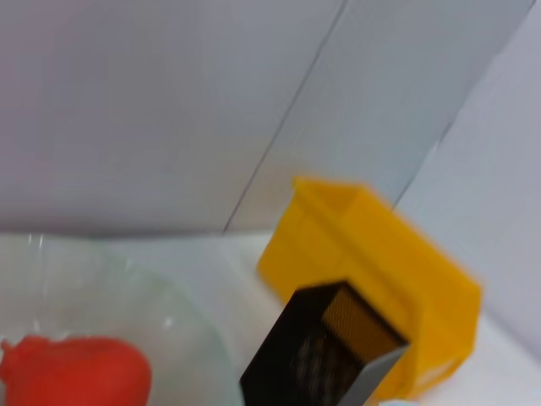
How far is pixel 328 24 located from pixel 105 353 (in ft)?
1.25

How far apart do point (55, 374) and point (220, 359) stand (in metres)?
0.12

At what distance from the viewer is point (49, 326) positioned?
1.224 feet

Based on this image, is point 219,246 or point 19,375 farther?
point 219,246

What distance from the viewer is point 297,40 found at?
20.03 inches

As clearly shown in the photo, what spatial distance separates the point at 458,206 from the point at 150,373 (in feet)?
2.19

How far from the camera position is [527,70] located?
0.79 meters

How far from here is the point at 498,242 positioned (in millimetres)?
823

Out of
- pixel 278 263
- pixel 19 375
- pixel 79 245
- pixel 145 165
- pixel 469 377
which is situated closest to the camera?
pixel 19 375

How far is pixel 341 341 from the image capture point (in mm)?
347

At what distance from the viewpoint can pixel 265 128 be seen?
561 mm

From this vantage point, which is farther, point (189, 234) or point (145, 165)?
point (189, 234)

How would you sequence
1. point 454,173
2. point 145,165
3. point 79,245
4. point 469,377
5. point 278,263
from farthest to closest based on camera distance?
point 454,173 → point 469,377 → point 278,263 → point 145,165 → point 79,245

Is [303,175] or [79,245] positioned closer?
[79,245]

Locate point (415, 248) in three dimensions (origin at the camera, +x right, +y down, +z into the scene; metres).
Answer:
(0.168, 0.048, 0.577)

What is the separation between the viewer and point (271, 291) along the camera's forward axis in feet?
1.85

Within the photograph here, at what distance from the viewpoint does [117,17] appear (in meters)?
0.38

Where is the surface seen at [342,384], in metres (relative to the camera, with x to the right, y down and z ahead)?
(0.052, 0.120, 0.348)

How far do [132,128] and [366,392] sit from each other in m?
0.29

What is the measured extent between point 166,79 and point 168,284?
0.17m

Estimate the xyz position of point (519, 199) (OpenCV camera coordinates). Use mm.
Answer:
(393, -10, 803)

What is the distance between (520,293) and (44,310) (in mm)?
707

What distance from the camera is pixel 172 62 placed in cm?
43.5
